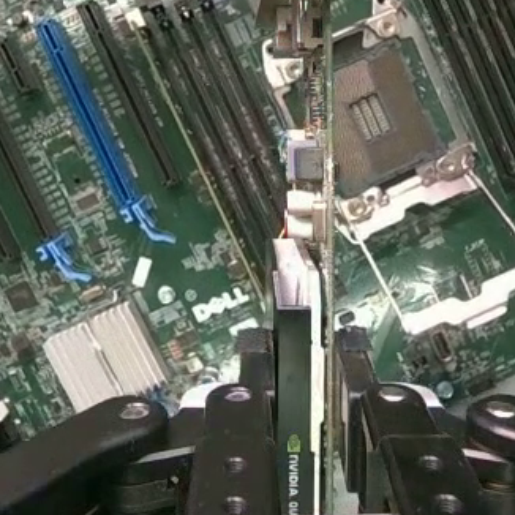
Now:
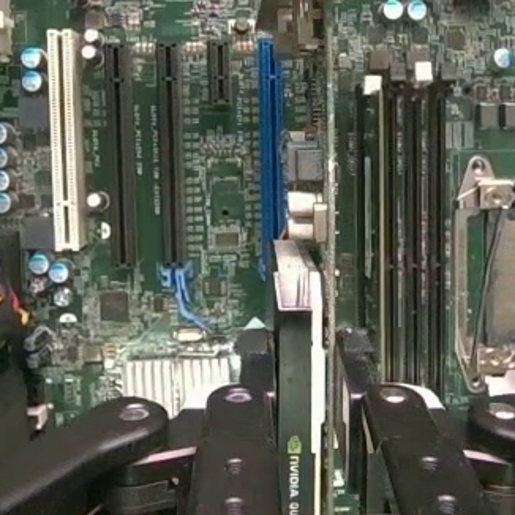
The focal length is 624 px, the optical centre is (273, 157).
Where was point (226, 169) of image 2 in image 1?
[61, 144]
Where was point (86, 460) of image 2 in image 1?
on the gripper
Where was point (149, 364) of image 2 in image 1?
[66, 332]
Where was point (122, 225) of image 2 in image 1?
out of view
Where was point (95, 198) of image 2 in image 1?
out of view
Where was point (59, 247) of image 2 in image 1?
out of view
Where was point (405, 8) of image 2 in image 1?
out of view
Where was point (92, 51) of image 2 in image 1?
out of view
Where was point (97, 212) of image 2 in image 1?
out of view
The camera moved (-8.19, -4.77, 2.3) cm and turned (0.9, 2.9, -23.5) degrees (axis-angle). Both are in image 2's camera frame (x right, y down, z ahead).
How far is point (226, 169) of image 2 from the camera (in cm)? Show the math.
Same point in image 1: (61, 144)
Lens distortion: small
Without the rotation = (61, 144) rotated by (-0.9, -2.9, 23.5) degrees = (48, 62)
Disparity in x = 48 − 226 = -178 px
Pixels from centre = 48 − 273 = -225 px
Depth = (focal length × move right − pixels from centre × move ahead) ÷ disparity = (624 × (-8.19) − (-225) × 2.3) ÷ (-178) = (-5110.56 − (-517.5)) ÷ (-178) = -4593.06 ÷ (-178) = 25.8 cm
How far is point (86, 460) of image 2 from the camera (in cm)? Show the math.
Same point in image 1: it moves with the camera, so can't triangulate
Estimated depth ≈ 8.6 cm
